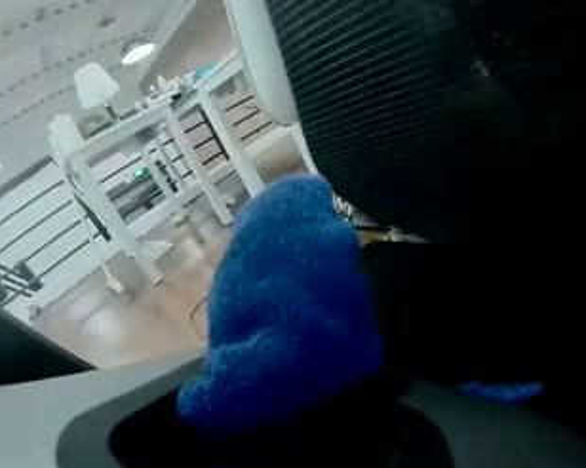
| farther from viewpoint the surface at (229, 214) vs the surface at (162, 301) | surface at (229, 214) |
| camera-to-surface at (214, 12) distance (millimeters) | 3341 |
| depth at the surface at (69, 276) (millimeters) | 1917 |
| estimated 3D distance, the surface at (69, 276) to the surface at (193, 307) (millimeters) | 1671 |
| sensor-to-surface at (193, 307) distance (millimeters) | 1027 |
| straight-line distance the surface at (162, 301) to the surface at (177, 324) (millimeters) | 236 |
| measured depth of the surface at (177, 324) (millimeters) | 967 |
